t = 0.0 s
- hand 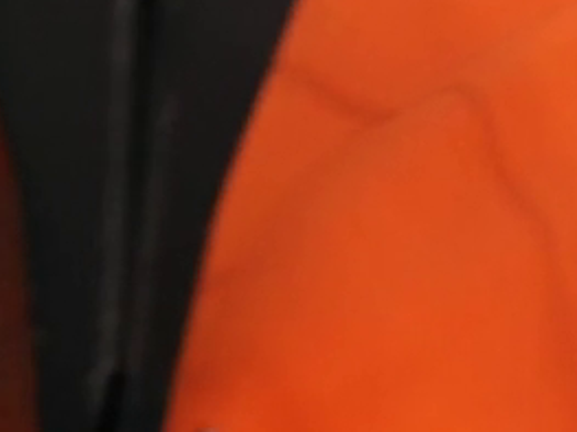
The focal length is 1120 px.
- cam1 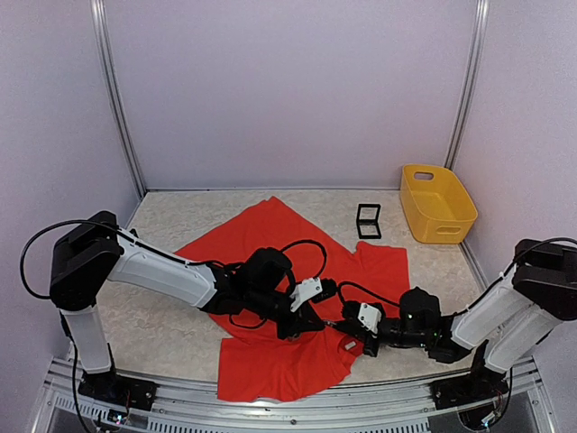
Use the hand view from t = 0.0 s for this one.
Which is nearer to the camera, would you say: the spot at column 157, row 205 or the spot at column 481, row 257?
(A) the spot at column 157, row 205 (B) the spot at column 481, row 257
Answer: A
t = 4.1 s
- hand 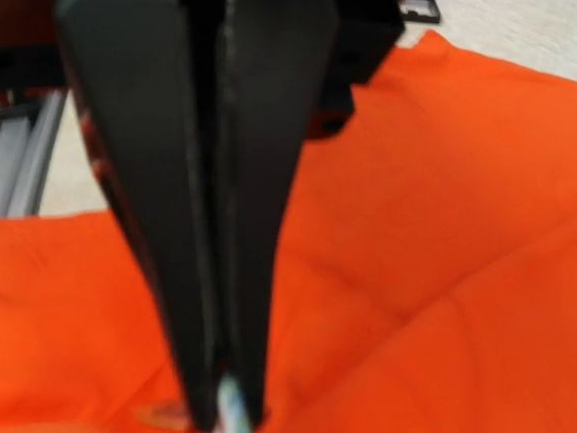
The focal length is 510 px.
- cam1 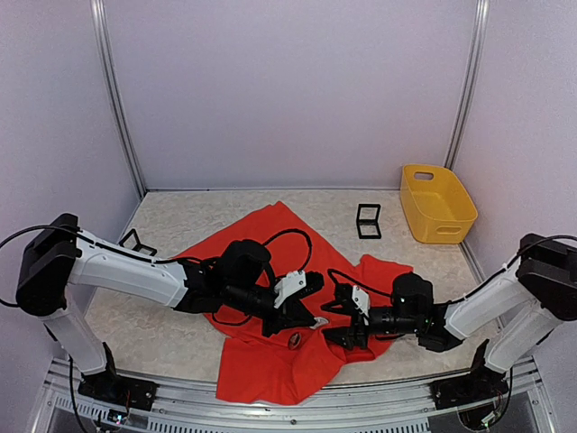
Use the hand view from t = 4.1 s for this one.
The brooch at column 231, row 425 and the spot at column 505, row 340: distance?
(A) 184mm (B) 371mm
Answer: A
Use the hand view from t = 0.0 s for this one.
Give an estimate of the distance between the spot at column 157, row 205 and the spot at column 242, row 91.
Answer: 12mm.
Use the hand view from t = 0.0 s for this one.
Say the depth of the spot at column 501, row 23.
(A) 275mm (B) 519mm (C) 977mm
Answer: A
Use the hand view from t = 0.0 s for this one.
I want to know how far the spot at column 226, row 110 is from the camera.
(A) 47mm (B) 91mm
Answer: B
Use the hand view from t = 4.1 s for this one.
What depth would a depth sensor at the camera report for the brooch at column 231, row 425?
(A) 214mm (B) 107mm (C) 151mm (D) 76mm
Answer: D
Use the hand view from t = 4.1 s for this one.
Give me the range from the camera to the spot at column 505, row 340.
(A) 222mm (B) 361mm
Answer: A
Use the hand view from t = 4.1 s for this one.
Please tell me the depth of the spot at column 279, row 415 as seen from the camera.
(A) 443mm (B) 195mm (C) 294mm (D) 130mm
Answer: B
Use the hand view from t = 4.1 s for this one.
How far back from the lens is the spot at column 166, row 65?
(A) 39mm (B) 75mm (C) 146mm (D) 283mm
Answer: B
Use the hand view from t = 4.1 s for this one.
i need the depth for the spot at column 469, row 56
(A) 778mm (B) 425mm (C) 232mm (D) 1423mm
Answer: B
